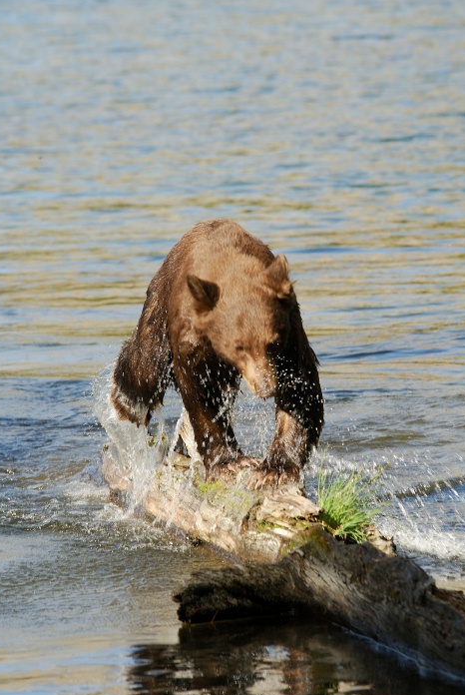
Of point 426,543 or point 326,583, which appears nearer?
point 326,583

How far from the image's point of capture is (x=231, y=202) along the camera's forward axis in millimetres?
37526

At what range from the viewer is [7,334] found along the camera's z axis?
26.7 meters

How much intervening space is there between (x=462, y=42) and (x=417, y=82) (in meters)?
9.86

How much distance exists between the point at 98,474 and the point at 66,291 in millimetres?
11755

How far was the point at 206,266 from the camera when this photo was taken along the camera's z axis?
15.2 meters

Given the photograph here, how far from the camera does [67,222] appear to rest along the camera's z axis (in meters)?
37.1

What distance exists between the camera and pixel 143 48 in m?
71.3

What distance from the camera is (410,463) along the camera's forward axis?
60.6 feet

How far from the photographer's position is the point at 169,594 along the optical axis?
45.8 ft

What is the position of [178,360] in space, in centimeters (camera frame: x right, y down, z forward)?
(-32, 8, 1537)

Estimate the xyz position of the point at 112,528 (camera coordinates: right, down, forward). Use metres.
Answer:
(-0.74, 1.12, 16.28)

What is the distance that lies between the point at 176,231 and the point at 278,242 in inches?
79.9

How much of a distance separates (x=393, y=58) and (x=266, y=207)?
26830mm

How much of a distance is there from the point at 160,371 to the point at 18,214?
20880 millimetres

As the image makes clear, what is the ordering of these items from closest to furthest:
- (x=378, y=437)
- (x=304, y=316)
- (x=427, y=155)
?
(x=378, y=437), (x=304, y=316), (x=427, y=155)

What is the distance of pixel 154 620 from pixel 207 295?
2.06 m

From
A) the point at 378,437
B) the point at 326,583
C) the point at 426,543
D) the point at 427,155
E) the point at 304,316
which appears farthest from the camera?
the point at 427,155

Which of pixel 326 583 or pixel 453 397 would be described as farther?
pixel 453 397

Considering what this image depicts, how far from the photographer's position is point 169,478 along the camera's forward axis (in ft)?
53.1

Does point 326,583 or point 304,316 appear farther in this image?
point 304,316

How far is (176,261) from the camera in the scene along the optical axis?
1650 centimetres

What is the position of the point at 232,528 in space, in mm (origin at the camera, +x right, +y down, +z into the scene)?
(3, 992, 14464)
